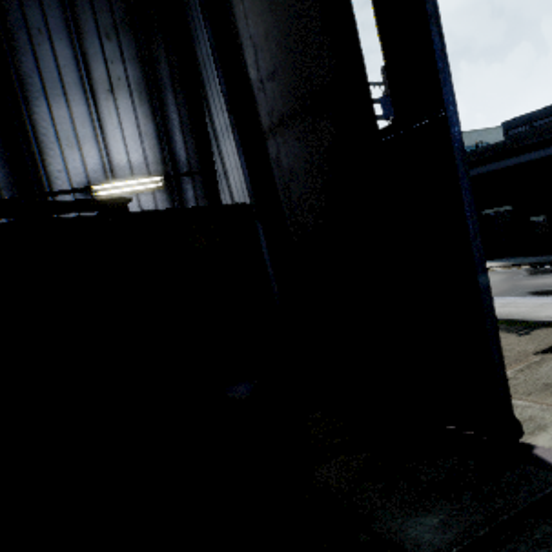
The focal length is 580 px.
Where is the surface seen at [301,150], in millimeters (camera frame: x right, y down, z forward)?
(588, -2399, 11653)

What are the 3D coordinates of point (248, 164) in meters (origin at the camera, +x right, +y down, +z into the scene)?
(-0.47, -2.37, 13.30)

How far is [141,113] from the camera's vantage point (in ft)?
51.4

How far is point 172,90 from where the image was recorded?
1589cm

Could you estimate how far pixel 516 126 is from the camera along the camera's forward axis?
120 ft

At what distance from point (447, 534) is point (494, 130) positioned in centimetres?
5245

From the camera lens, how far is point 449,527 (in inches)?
264

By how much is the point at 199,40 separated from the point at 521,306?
13.8 m

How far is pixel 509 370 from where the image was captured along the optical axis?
12.0 meters

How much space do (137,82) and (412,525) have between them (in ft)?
41.2

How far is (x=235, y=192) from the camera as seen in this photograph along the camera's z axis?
15225mm

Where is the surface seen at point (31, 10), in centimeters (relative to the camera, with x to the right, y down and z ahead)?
(-507, -567, 1440)

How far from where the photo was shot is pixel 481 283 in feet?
26.2

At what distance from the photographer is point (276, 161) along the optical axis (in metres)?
12.8

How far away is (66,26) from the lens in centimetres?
1471
